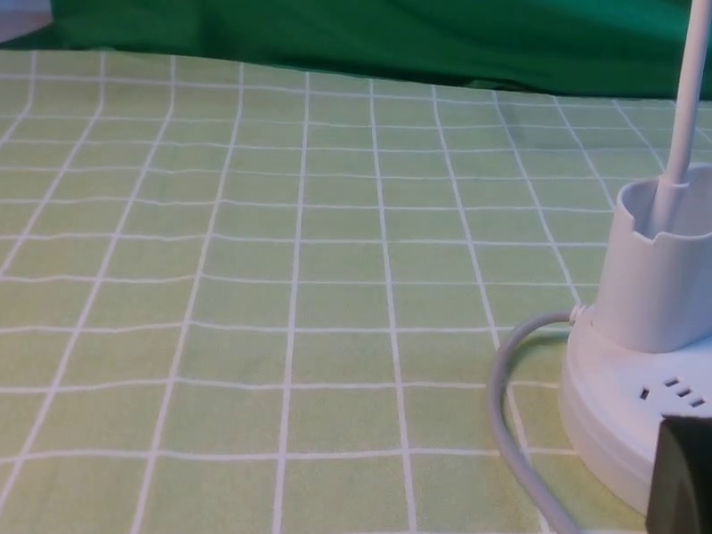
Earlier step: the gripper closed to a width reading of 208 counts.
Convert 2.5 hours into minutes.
150 minutes
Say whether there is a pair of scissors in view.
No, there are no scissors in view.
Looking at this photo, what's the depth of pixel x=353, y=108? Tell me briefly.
About 599 millimetres.
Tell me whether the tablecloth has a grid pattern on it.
Yes, it does.
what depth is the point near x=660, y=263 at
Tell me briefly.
Somewhere near 301 millimetres.
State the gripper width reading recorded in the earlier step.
The gripper width reading was 208 counts.
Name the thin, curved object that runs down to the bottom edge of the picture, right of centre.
A grey cable
